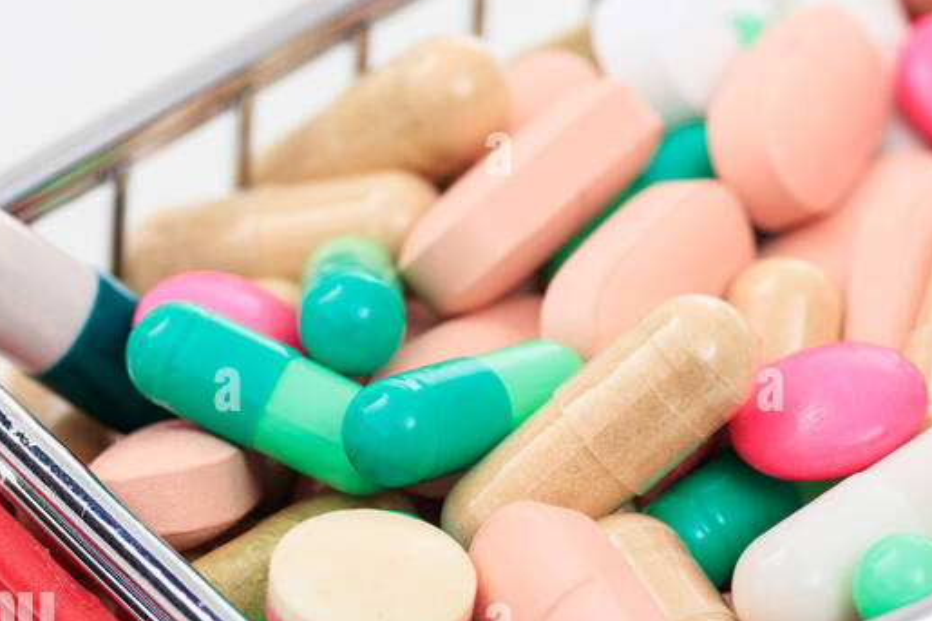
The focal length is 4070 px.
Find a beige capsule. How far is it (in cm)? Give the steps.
Position in the image: (274, 227)
Opposite edges: (123, 257), (438, 194)
Apparent size = √((438 - 123)² + (257 - 194)²) = 321 px
Actual size ≈ 2.0 cm
Depth = focal length · actual size / apparent size = 4070 · 2.0 / 321 = 25.4 cm
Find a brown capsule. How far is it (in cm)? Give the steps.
Position in the image: (618, 419)
Opposite edges: (449, 533), (748, 328)
Apparent size = √((748 - 449)² + (533 - 328)²) = 363 px
Actual size ≈ 2.0 cm
Depth = focal length · actual size / apparent size = 4070 · 2.0 / 363 = 22.4 cm
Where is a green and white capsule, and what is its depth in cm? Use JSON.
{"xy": [31, 308], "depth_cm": 23.5}
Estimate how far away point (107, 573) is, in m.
0.220
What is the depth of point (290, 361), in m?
0.232
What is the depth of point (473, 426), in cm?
23.0
